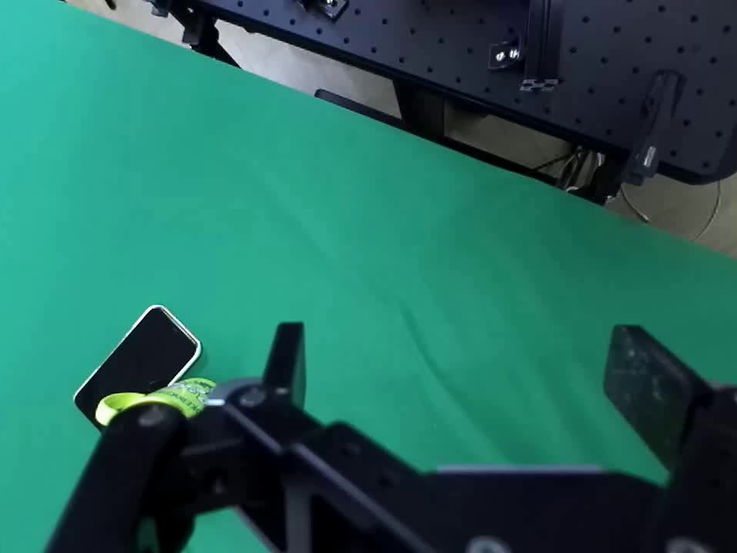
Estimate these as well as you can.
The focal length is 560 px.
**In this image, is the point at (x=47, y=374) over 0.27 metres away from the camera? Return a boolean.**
True

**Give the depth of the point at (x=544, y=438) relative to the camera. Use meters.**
Its depth is about 0.547 metres.

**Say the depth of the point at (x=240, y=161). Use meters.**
Somewhere near 0.587 metres.

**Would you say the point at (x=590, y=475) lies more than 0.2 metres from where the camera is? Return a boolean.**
False

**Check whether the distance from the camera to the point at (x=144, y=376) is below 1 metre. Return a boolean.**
True

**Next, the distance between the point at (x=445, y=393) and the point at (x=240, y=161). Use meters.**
That's roughly 0.317 metres.

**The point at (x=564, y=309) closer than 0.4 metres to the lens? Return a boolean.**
False

